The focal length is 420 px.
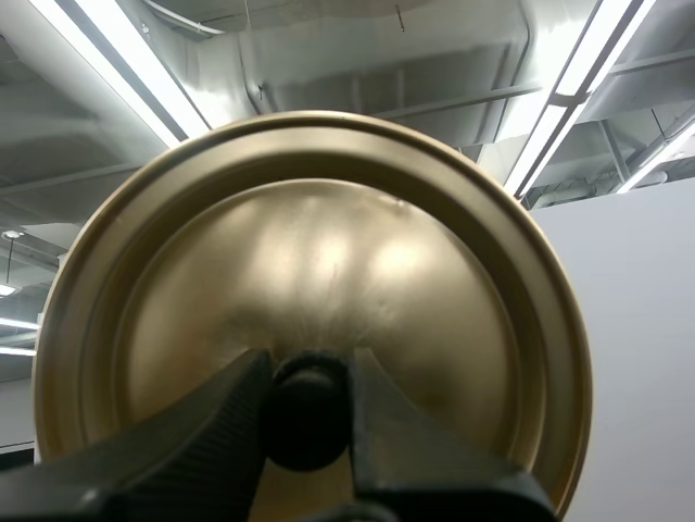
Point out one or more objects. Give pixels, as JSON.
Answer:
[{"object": "gold lid", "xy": [316, 240]}]

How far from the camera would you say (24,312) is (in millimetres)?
4025

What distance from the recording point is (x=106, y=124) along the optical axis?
2275 millimetres

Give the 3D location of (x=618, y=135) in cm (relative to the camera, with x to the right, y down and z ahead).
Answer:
(205.6, -97.4, 326.9)

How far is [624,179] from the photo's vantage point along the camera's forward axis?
3408mm

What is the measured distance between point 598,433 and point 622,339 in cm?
11.9

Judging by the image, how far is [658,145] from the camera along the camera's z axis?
3240 millimetres

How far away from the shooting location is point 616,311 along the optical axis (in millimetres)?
537

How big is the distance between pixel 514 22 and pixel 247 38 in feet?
4.062

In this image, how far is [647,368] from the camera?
50.9 centimetres

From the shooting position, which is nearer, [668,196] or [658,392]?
[658,392]

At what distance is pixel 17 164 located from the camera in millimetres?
2445

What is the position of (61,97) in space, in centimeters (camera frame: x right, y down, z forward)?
(-144.5, -80.0, 205.4)

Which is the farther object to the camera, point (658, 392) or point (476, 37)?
point (476, 37)

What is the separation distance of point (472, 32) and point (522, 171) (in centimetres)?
76.6

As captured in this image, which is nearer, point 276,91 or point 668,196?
point 668,196

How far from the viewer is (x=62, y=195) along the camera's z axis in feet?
9.216

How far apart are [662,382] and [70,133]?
275.7 cm
